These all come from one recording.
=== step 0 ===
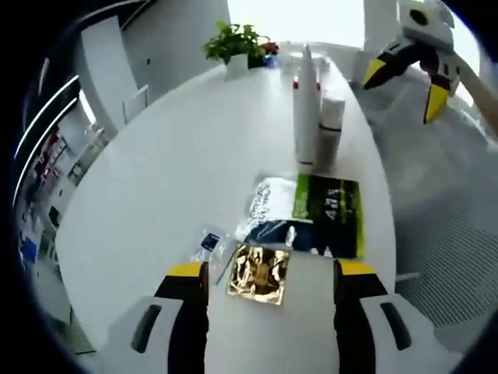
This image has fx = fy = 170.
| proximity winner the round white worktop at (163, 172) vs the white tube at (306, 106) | the white tube |
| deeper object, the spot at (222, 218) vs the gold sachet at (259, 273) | the spot at (222, 218) |
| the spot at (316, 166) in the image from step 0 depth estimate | 22.6 cm |
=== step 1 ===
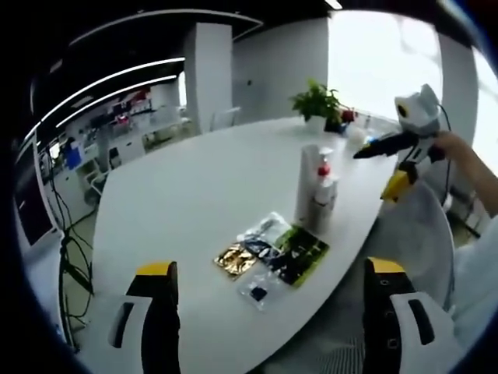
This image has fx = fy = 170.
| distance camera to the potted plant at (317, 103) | 92.4 cm |
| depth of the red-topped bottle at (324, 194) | 28.5 cm |
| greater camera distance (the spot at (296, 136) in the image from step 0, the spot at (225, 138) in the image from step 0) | the spot at (225, 138) in the image from step 0 |
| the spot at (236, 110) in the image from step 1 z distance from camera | 138.5 cm |
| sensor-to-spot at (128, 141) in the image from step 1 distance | 152.8 cm |
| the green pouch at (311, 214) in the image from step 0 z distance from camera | 20.4 cm |
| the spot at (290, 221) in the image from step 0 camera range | 20.3 cm |
